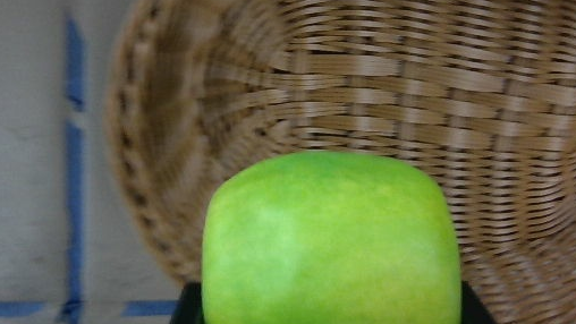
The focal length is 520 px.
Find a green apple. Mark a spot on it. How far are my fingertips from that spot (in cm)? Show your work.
Where the fingertips would meet: at (325, 309), depth ≈ 16.0 cm
Green apple: at (332, 258), depth ≈ 12.5 cm
Forward = object depth − fingertip depth = 12.5 − 16.0 = -3.5 cm
Right of the fingertips ≈ -0.1 cm
Down from the fingertips ≈ -2.5 cm
Total distance = √(forward² + right² + down²) = √((-3.5)² + (-0.1)² + (-2.5)²) = 4.3 cm
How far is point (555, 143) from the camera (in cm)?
31.7
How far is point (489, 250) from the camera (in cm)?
32.3
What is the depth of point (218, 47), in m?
0.277
